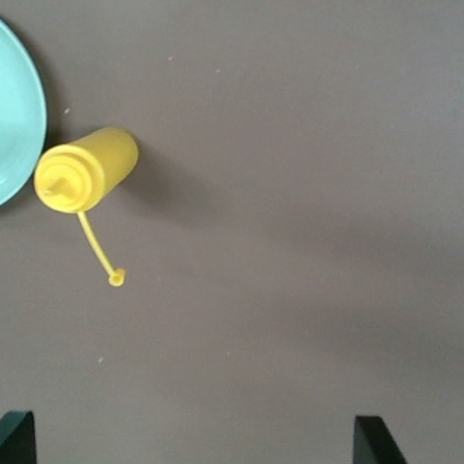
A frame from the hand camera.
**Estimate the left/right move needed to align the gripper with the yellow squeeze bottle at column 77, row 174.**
Left 3.5 in.

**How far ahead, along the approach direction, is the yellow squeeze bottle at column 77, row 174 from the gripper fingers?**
7.9 in.

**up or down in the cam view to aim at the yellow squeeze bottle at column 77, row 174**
Up.

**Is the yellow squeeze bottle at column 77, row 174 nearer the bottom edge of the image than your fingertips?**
No.

